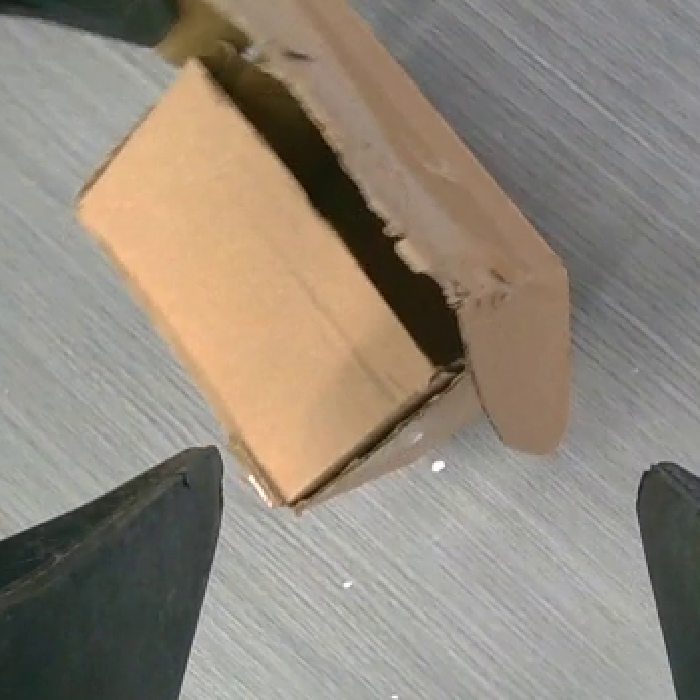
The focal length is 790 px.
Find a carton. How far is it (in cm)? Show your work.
Position in the image: (355, 296)
Edge pixels: (150, 311), (441, 120)
Apparent span = √((441 - 150)² + (311 - 120)²) = 348 px
Real span ≈ 9.3 cm
Distance from the camera = focal length · real span / apparent span = 790 · 9.3 / 348 = 21.1 cm
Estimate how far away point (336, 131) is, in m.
0.15
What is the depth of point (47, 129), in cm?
32.8
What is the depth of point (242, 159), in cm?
19.7
